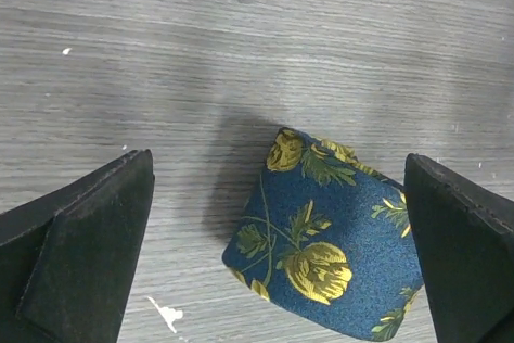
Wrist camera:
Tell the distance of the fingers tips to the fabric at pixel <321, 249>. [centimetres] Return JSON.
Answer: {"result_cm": 4.7}
